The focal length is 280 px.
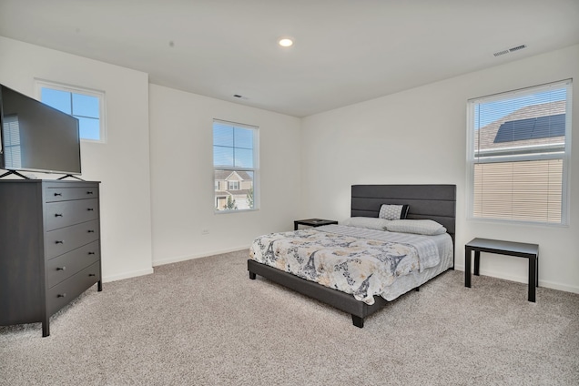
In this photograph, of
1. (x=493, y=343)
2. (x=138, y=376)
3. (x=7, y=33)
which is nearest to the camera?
(x=138, y=376)

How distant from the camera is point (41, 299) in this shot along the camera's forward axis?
2.22 metres

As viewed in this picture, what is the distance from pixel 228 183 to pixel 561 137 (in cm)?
463

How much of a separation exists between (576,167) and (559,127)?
498mm

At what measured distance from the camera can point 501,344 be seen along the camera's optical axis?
2065 millimetres

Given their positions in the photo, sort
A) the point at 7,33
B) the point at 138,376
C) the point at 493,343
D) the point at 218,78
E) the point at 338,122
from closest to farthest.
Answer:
the point at 138,376 → the point at 493,343 → the point at 7,33 → the point at 218,78 → the point at 338,122

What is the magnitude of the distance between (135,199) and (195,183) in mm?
1052

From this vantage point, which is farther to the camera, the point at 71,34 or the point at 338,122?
the point at 338,122

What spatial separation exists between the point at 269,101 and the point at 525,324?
14.7ft

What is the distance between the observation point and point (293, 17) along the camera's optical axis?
2459mm

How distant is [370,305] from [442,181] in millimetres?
2548

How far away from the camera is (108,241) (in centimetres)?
346

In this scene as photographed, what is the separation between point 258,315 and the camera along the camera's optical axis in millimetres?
2561

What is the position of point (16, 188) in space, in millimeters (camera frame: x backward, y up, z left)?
(-2195, 33, 2170)

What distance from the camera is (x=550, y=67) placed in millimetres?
3154

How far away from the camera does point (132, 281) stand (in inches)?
136

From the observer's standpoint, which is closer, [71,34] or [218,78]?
[71,34]

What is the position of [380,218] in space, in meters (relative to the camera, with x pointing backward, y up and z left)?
(-4.36, -0.41, -1.44)

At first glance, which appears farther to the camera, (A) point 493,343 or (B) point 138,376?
(A) point 493,343

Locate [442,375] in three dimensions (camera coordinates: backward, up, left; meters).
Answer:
(-1.74, -1.15, -0.97)

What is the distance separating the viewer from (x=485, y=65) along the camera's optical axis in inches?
136

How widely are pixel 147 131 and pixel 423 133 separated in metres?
4.01

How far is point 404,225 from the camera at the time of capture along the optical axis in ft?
12.7
